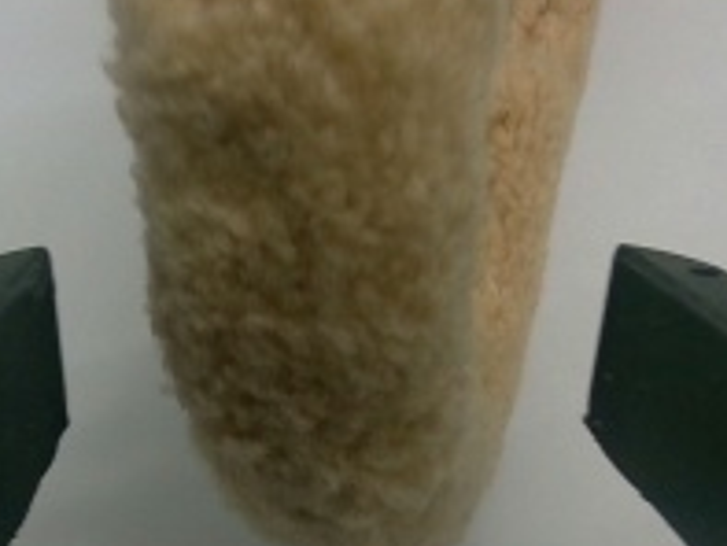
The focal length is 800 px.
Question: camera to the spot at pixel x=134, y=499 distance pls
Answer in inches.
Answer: 5.4 in

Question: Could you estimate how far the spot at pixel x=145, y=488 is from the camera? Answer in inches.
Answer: 5.5 in

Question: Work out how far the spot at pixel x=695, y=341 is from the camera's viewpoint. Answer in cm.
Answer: 9.1 cm

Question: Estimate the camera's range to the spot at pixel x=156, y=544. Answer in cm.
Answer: 13.4 cm

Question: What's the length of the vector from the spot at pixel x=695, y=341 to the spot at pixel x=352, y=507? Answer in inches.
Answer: 1.7 in

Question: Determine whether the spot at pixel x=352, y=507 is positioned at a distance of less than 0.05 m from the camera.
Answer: nope

